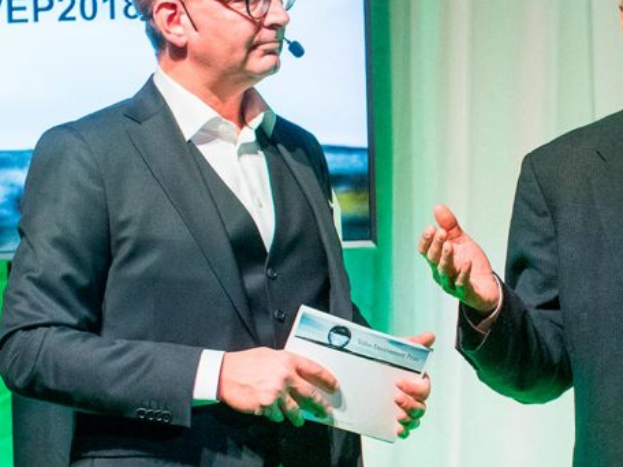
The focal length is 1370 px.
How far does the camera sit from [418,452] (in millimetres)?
3733

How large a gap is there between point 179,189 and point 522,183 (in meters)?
0.62

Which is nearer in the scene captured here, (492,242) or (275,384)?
(275,384)

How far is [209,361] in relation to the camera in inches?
79.4

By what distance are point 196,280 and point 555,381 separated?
0.64m

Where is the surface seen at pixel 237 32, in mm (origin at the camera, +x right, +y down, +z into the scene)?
(-123, -334, 2287)

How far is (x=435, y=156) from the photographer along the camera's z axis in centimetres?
379

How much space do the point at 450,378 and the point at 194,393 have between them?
6.02 feet

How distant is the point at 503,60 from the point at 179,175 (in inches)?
71.4

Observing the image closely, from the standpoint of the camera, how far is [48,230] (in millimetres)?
2109

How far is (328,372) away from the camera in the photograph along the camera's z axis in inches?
79.4

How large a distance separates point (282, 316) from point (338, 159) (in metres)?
1.34

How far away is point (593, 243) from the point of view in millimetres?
2216

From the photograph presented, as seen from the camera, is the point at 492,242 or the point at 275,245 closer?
the point at 275,245

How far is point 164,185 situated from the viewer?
214 cm

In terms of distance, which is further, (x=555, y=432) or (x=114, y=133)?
(x=555, y=432)

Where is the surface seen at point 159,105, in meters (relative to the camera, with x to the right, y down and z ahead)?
(-0.25, -0.21, 2.25)

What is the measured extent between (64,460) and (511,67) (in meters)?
1.69

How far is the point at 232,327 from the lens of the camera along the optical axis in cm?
211

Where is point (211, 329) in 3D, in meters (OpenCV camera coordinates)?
(-0.15, 0.15, 2.10)

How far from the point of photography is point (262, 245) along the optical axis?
2.15 metres
